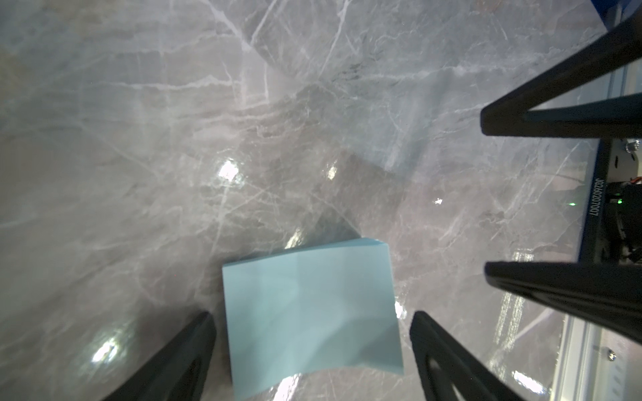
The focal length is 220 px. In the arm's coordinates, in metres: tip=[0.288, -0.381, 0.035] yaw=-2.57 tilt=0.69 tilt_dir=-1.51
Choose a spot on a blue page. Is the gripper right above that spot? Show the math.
Blue page: pixel (306, 294)
Going straight down, the gripper lands at: (307, 316)
Offset right in the image ≈ 0.000 m
Offset up in the image ≈ 0.009 m
Image right, in the arm's axes = (cos(yaw), sin(yaw)) = (cos(-2.57), sin(-2.57)) = (-0.841, -0.541)
Image up, in the arm's axes = (-sin(yaw), cos(yaw)) = (0.541, -0.841)
Move = offset right × image right + offset up × image up = 0.000 × (-0.841, -0.541) + 0.009 × (0.541, -0.841) = (0.005, -0.008) m
New position = tip + move = (0.288, -0.381) + (0.005, -0.008) = (0.293, -0.389) m
Length of the move = √(0.005² + (-0.008)²) = 0.009 m
Lined up (within 0.02 m)? 0.009 < 0.02, so yes
